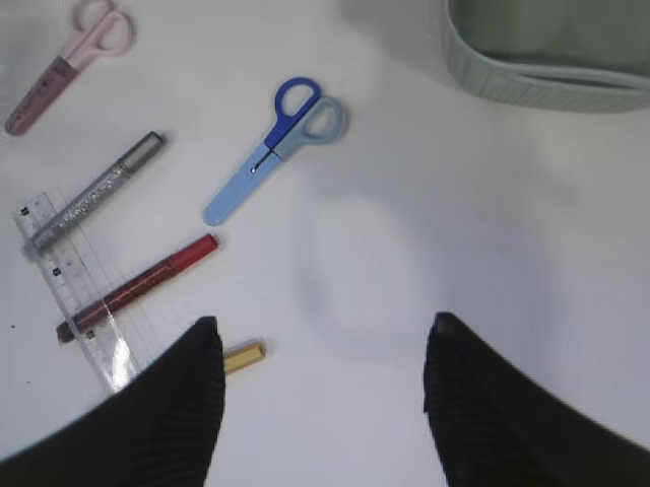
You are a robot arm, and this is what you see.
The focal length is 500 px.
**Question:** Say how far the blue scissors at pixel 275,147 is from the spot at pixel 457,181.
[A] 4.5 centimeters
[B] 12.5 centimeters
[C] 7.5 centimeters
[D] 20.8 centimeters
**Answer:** B

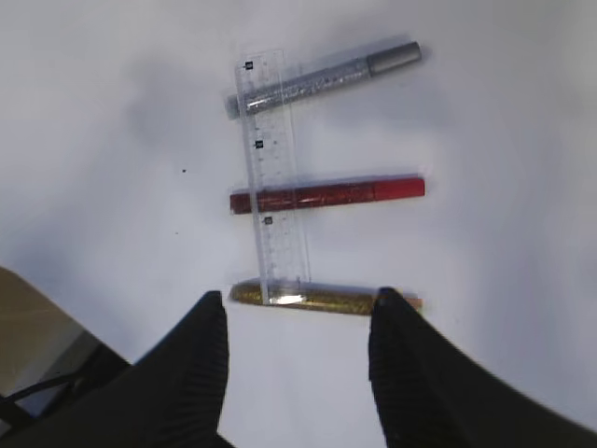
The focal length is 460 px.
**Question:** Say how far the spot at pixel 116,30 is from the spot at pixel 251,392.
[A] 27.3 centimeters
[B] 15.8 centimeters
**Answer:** A

